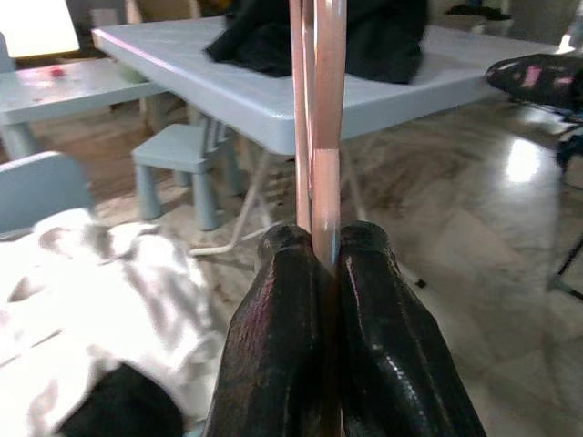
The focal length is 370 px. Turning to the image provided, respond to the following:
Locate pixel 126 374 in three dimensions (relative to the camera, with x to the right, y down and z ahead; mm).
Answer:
(-134, 125, 289)

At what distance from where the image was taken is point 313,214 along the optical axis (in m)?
0.081

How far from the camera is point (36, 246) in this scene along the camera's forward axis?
0.396m

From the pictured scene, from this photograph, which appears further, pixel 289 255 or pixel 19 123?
pixel 19 123

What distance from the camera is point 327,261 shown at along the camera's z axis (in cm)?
7.7

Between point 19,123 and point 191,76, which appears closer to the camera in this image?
point 191,76

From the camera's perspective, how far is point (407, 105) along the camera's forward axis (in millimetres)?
451

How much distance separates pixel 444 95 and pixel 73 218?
1.562 ft

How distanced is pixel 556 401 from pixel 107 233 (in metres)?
1.060

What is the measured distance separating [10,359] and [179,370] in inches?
5.20

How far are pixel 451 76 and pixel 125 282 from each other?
0.472 meters

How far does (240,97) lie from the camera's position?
16.61 inches

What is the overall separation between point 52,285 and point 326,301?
391 mm

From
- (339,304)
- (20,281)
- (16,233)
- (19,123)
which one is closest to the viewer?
(339,304)

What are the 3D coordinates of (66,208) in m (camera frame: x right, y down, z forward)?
(-0.333, -0.011, 0.532)

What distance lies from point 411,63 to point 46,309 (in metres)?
0.486

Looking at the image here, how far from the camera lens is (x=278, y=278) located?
0.067 m

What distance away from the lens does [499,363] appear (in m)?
0.960

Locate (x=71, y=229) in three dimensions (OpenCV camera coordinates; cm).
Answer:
(-23.2, 1.4, 37.8)

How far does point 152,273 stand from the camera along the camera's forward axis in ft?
1.175

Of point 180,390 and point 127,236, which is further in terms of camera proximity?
point 127,236

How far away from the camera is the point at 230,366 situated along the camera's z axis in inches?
2.31

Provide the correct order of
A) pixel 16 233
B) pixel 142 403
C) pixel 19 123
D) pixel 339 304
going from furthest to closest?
1. pixel 19 123
2. pixel 16 233
3. pixel 142 403
4. pixel 339 304
